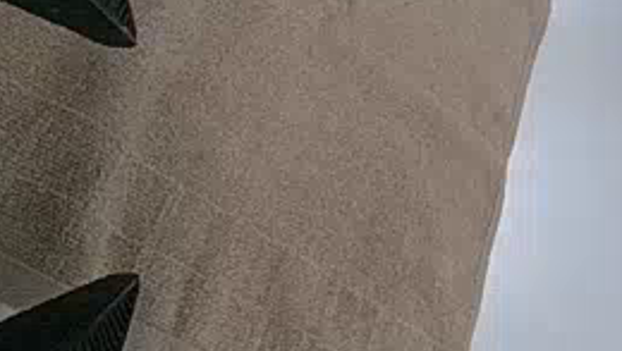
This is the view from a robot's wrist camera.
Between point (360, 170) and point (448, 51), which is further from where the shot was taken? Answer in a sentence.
Checking point (448, 51) against point (360, 170), the farther from the camera turns out to be point (448, 51).

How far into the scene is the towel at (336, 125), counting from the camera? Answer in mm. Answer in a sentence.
The photo places the towel at (336, 125) at a depth of 287 mm.

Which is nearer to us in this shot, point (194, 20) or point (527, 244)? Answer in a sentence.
Point (194, 20) and point (527, 244) differ in depth, and the closer of them is point (194, 20).

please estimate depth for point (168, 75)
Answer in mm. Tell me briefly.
In camera coordinates, point (168, 75) has a depth of 242 mm.

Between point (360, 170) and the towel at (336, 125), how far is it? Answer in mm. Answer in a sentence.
The actual distance between the towel at (336, 125) and point (360, 170) is close to 28 mm.

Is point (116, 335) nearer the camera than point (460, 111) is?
yes

